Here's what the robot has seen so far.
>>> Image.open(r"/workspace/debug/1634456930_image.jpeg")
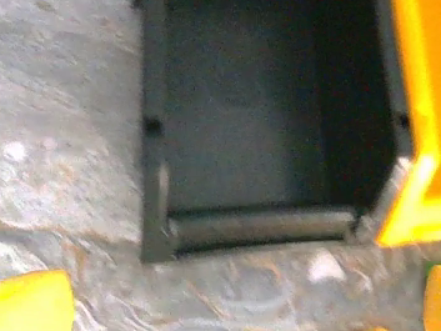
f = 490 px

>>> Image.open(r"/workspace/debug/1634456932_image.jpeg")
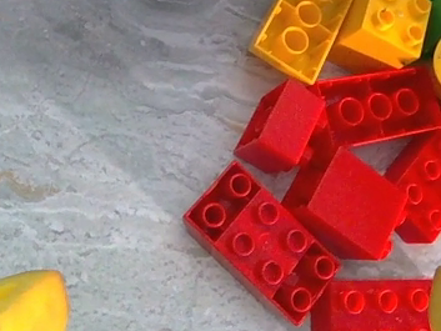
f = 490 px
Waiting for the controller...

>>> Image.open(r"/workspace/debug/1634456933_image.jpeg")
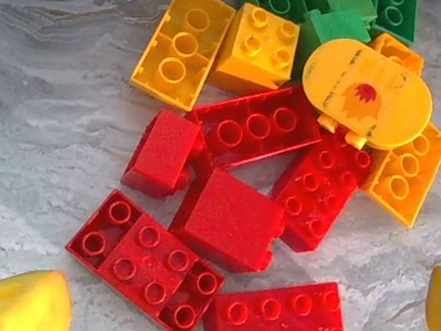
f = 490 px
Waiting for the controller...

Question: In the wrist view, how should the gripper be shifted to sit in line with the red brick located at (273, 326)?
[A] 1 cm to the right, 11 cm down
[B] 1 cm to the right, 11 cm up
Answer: A

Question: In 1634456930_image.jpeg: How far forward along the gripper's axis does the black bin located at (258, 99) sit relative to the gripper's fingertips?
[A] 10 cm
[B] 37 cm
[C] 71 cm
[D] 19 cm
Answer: D

